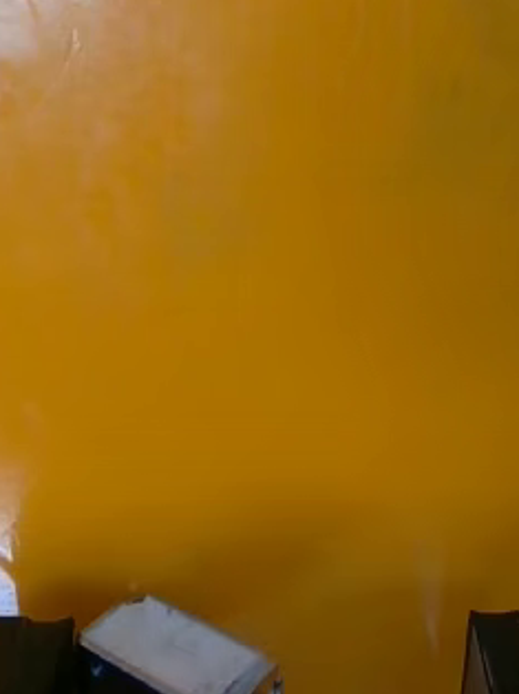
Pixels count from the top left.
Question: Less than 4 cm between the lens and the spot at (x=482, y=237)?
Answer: no

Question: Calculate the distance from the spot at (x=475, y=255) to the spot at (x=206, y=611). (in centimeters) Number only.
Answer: 5.4

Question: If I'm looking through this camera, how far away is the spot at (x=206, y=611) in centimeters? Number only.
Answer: 10.9

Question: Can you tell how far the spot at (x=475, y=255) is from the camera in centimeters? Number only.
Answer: 9.1

